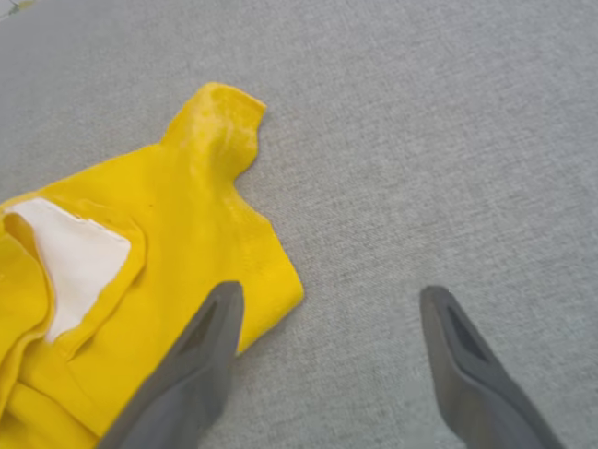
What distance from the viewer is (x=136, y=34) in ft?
0.966

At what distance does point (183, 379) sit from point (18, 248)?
15.1cm

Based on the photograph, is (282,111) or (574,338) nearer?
(574,338)

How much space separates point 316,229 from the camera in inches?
7.29

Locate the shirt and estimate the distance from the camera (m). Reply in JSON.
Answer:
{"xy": [4, 319], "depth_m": 0.182}

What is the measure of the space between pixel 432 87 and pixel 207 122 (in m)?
0.099

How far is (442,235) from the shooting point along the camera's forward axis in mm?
169

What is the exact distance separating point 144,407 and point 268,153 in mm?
150

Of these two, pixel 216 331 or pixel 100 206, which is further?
pixel 100 206

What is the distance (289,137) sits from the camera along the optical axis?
21.1 cm

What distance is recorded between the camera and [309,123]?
21.2cm

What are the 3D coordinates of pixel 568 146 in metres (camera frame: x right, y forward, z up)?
(0.103, 0.172, 0.030)

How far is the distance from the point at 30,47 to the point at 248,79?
0.196 m

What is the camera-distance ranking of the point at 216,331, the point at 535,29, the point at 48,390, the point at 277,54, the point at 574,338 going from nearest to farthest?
the point at 216,331 < the point at 574,338 < the point at 48,390 < the point at 535,29 < the point at 277,54

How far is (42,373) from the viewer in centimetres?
17.5

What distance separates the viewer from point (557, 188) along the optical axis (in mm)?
165

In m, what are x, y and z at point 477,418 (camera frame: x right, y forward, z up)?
(0.030, 0.073, -0.032)

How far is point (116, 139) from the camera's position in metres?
0.246
